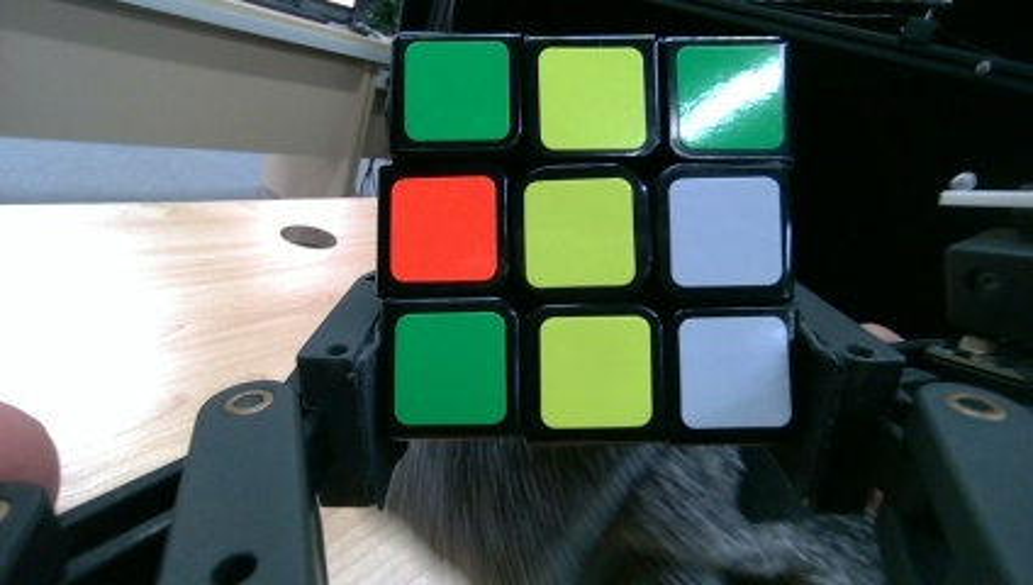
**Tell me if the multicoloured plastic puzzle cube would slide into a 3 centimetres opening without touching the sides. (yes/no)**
no

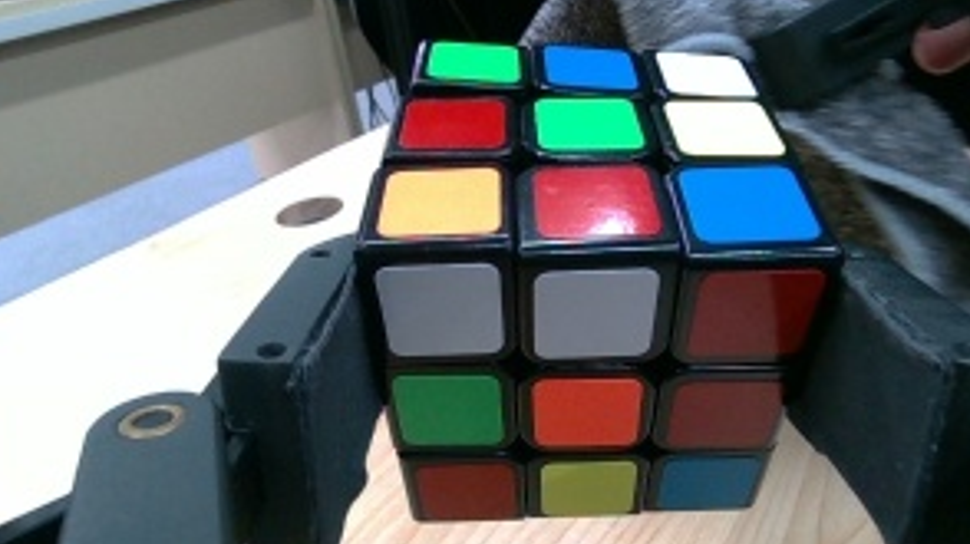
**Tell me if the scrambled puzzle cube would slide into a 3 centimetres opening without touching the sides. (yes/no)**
no

